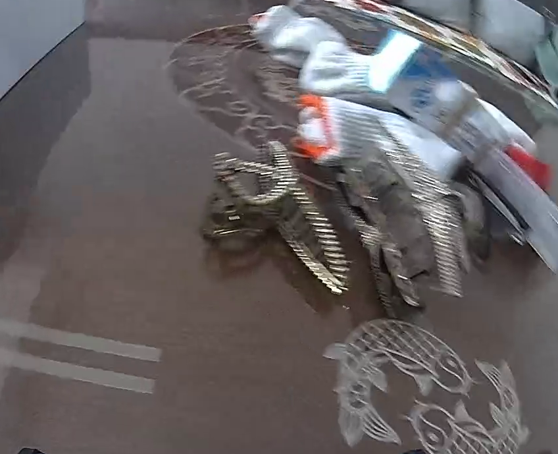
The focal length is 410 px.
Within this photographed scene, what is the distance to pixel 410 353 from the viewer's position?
175 mm

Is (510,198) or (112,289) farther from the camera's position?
(510,198)

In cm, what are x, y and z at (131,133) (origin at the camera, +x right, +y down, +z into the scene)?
(-8.8, -6.2, 24.0)

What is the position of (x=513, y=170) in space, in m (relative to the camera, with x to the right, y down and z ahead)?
(0.161, -0.049, 0.246)

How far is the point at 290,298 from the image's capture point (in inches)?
7.07

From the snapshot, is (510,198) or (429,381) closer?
(429,381)

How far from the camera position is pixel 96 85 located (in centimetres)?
27.8

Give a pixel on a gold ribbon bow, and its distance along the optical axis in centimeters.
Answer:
(276, 209), 18.9 centimeters

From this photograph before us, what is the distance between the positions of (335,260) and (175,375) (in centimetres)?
8.3

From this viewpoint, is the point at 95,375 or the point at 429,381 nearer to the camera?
the point at 95,375

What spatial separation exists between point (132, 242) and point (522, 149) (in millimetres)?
316

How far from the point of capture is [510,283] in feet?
0.762

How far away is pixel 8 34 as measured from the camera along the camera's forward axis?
241 mm

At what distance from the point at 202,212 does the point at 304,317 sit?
0.243ft

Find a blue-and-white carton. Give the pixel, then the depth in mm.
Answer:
(421, 78), 215 mm

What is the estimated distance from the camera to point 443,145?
22.7cm

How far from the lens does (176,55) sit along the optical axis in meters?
0.335

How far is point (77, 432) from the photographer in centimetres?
11.7

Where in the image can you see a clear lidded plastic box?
(526,196)

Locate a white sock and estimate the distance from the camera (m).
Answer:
(335, 64), 0.287 m

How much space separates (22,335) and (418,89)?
23.7 centimetres
